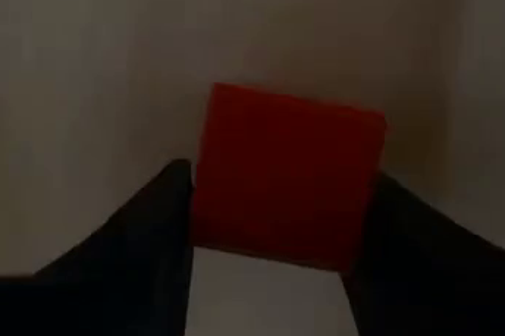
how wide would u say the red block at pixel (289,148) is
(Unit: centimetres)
About 3.1 cm
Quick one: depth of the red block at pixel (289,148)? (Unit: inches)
About 3.3 in
